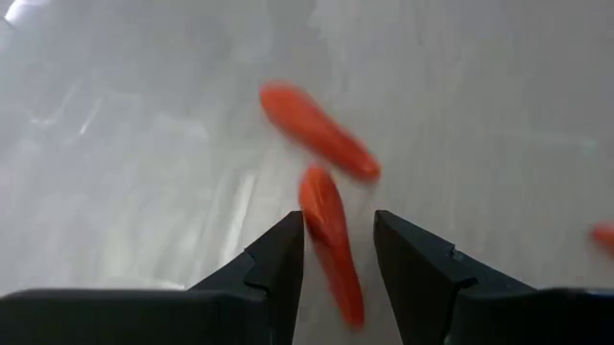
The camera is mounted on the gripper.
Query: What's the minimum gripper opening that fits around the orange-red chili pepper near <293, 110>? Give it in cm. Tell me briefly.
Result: The physical width of the orange-red chili pepper near <293, 110> comes out to 1.5 centimetres.
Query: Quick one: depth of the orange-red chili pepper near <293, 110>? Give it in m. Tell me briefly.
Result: In camera coordinates, the orange-red chili pepper near <293, 110> has a depth of 0.133 metres.
